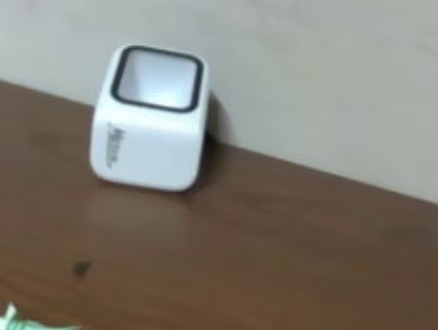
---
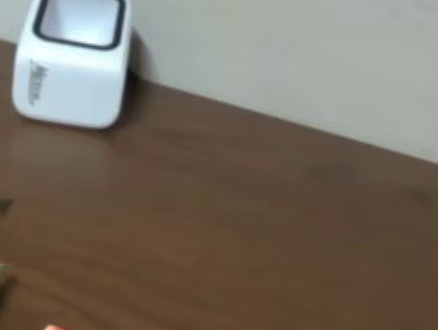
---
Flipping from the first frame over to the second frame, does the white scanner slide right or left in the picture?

left

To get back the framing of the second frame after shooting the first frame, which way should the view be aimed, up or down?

down

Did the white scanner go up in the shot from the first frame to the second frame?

yes

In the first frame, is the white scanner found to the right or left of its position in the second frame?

right

